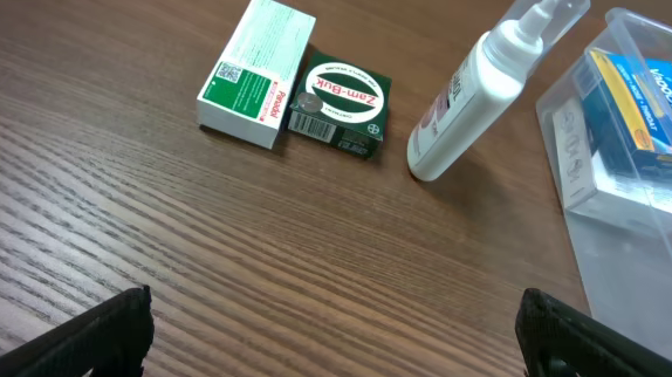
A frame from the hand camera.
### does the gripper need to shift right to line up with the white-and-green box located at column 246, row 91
no

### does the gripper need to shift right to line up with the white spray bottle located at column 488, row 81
yes

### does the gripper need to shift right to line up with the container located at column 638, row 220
yes

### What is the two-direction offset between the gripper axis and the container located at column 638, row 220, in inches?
7.4 in to the right / 2.2 in down

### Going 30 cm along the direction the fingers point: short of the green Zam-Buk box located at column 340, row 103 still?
no

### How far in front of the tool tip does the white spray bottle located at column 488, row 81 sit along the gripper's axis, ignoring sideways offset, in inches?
5.1 in

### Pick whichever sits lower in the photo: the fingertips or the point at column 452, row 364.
the point at column 452, row 364

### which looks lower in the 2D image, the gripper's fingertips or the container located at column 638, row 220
the gripper's fingertips

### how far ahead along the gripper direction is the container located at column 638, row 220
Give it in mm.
127 mm

